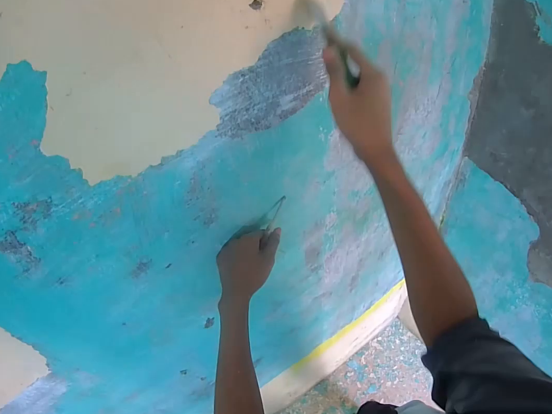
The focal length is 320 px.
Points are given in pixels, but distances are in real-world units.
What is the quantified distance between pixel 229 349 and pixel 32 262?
0.959 ft

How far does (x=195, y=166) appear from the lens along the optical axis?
1.302 feet

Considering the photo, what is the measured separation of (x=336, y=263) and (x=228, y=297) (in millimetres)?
471

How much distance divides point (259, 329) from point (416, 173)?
602mm

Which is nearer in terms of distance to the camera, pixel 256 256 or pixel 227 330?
pixel 227 330

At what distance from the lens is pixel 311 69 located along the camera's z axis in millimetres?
415

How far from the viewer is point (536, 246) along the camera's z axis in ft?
2.847

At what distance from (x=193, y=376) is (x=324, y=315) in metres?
0.512

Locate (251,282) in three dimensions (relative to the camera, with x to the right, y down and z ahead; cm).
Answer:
(-3.7, 11.4, 47.6)

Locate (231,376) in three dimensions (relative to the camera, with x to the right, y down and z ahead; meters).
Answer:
(-0.062, 0.230, 0.390)

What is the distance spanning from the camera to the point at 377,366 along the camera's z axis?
189.1cm

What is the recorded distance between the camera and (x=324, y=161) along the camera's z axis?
558 millimetres

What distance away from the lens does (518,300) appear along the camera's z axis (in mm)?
1041

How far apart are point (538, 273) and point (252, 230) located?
108.3cm

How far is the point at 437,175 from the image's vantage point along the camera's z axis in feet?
3.127

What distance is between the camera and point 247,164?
0.451m

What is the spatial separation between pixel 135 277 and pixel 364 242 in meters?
0.656

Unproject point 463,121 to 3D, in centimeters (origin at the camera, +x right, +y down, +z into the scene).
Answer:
(57.3, -28.3, 84.6)

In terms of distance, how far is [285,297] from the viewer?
0.785 meters
